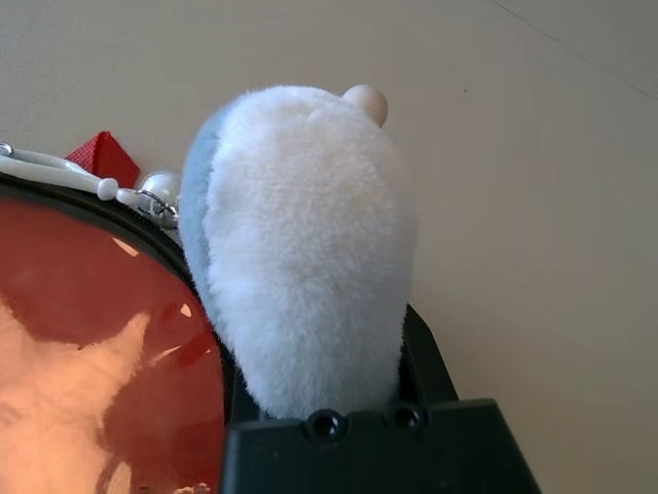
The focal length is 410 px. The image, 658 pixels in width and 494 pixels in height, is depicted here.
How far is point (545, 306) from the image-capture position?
192mm

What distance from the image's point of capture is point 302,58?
0.200m

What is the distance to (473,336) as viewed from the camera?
0.581 ft

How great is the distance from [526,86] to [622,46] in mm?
97

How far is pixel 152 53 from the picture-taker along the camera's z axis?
0.180 metres

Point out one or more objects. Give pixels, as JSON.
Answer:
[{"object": "small chain", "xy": [162, 206]}, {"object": "fluffy white-blue pouch", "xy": [309, 237]}]

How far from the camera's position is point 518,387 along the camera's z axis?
0.577 ft

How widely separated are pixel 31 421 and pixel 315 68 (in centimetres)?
18.1

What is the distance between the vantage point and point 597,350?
19.3 cm

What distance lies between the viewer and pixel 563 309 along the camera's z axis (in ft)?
0.638

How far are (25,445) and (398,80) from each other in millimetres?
213

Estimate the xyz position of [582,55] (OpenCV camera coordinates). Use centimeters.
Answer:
(16.6, -12.3, 25.7)

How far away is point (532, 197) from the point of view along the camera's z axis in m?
0.211

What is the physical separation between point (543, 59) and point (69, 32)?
0.257 meters

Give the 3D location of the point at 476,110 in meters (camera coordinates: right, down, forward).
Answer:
(0.084, -0.074, 0.219)

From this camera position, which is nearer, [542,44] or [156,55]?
[156,55]
